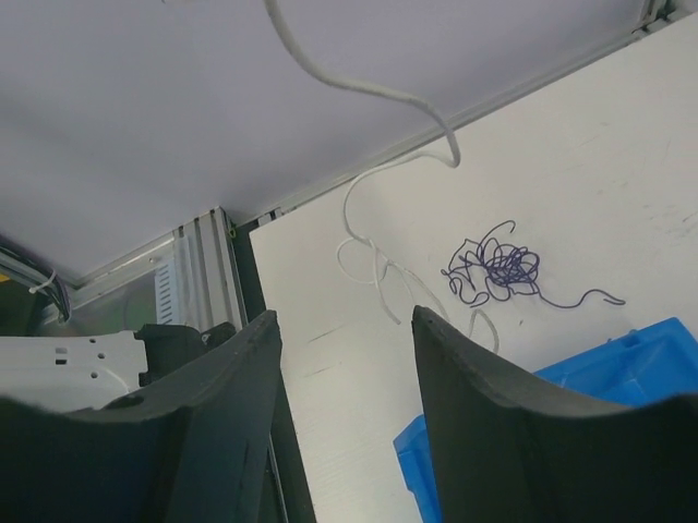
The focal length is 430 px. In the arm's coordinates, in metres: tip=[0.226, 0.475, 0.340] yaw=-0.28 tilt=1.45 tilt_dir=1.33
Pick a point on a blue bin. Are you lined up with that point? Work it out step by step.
Blue bin: pixel (648, 365)
Going straight down, the gripper lands at: (452, 454)
Gap right in the picture ≈ 0.171 m
Gap up in the picture ≈ 0.051 m
Picture right, in the arm's axes = (cos(yaw), sin(yaw)) = (cos(-0.28), sin(-0.28)) = (0.961, -0.276)
Picture up, in the arm's axes = (-sin(yaw), cos(yaw)) = (0.276, 0.961)
Move = gap right × picture right + gap up × picture up = 0.171 × (0.961, -0.276) + 0.051 × (0.276, 0.961) = (0.178, 0.002) m
Goal = tip + move = (0.226, 0.475) + (0.178, 0.002) = (0.404, 0.477) m
Distance to move = √(0.178² + 0.002²) = 0.178 m
Lined up (within 0.02 m)? 0.178 ≥ 0.02, so no
